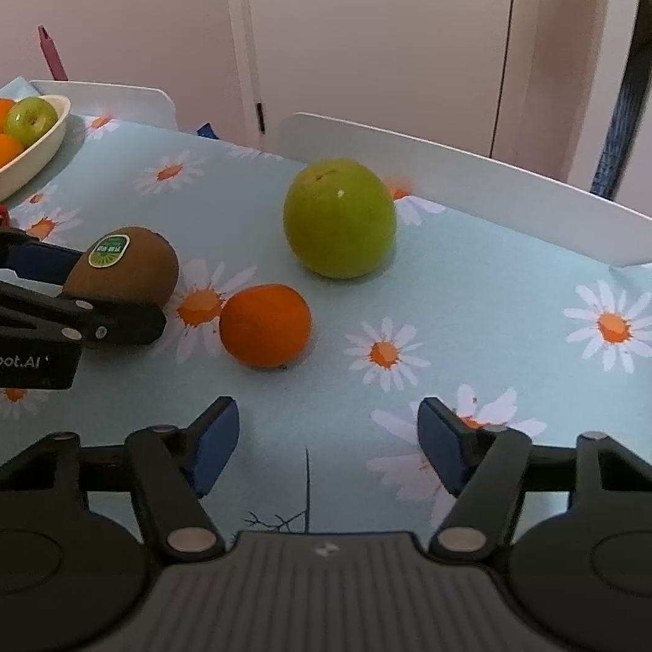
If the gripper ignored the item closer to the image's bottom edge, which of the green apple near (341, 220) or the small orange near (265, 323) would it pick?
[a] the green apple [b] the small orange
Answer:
a
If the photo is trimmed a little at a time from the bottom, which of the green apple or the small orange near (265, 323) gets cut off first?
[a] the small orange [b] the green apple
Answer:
a
